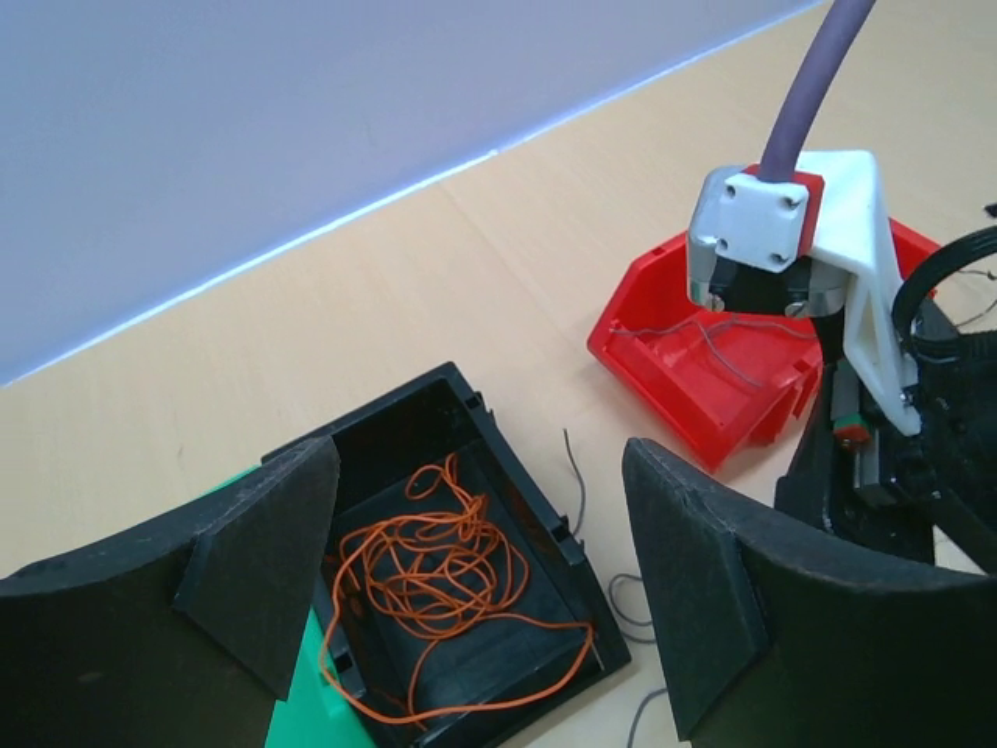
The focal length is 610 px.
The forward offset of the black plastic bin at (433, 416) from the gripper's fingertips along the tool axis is 13.0 cm.
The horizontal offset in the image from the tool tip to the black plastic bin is 3.5 cm to the left.
